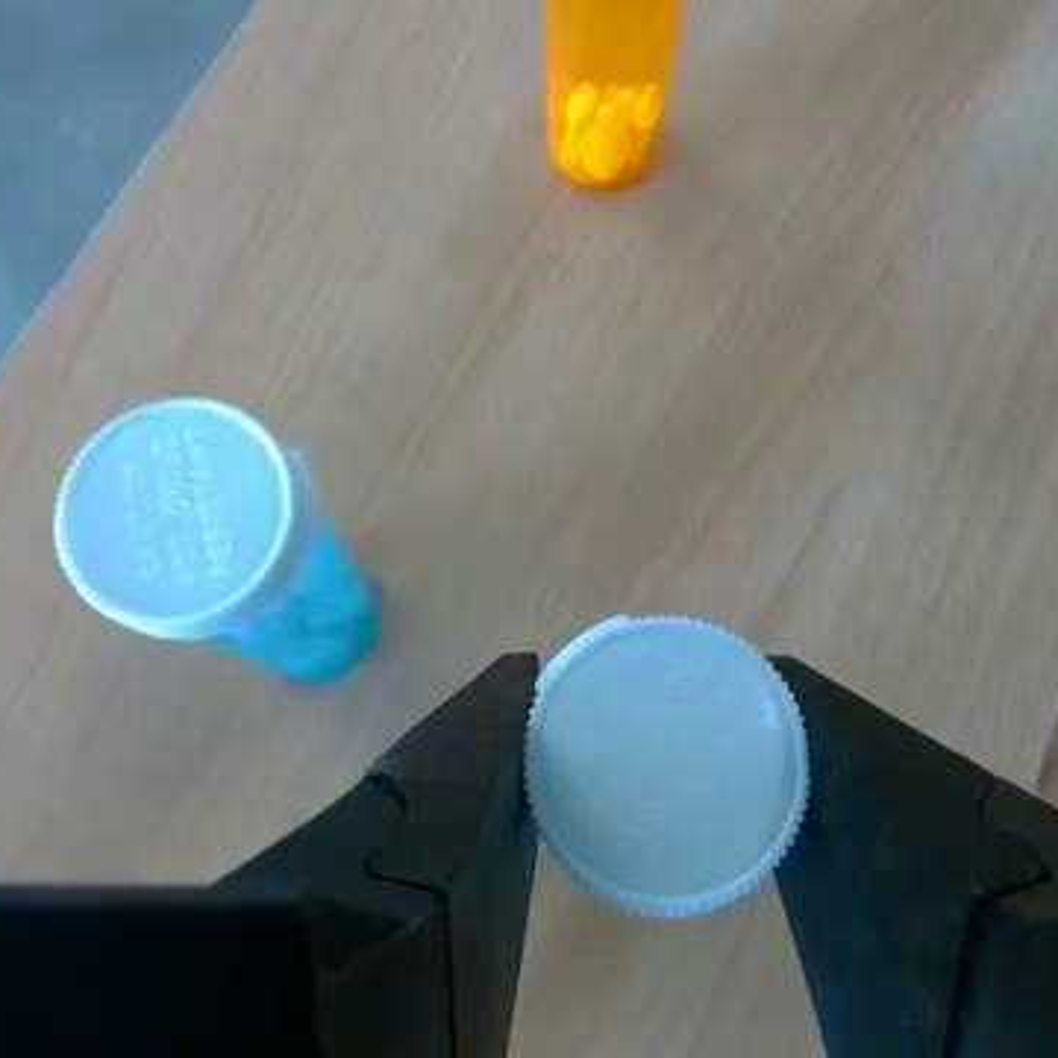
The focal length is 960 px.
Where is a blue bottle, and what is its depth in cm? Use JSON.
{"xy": [204, 542], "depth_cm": 10.2}
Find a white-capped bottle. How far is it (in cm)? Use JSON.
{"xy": [662, 756], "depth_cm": 8.6}
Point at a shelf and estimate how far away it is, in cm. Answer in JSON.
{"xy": [868, 442], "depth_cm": 17.1}
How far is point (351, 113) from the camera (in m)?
0.190
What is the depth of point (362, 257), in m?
0.181
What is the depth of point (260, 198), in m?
0.184
